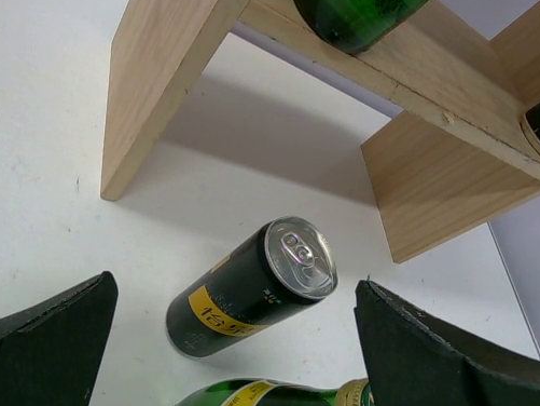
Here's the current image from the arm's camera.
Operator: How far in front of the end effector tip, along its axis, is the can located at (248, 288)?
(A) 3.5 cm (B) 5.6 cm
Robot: B
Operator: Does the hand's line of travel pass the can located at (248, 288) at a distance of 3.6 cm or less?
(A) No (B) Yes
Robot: A
